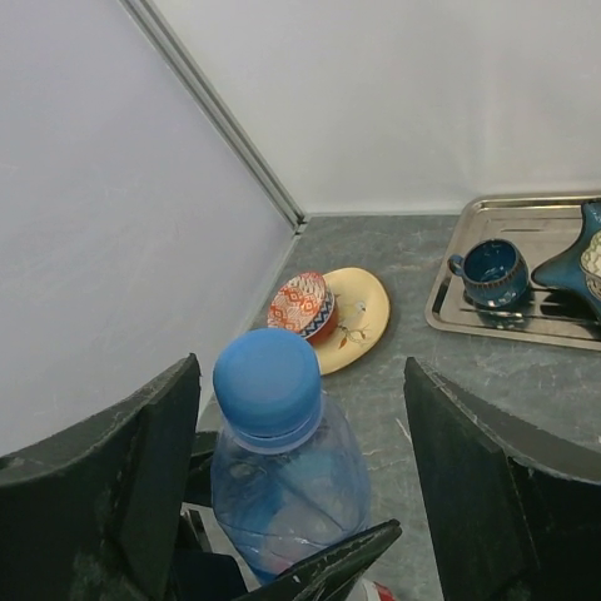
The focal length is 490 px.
In this image, the blue cap sits on the gripper's left.
Measured from the fingertips, the bottle located at (289, 476) is 5.1 cm away.
